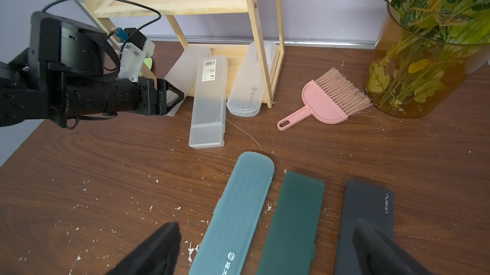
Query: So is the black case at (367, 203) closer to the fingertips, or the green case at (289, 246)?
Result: The green case.
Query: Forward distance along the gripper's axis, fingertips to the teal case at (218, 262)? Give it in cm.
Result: 10.9 cm.
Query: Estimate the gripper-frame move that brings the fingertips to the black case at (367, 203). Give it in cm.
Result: Right 16.6 cm / down 14.3 cm / forward 15.2 cm.
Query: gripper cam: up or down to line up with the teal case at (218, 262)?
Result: Down.
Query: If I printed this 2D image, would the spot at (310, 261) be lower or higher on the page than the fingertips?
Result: Lower.
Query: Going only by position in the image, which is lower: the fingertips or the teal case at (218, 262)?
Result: The teal case at (218, 262).
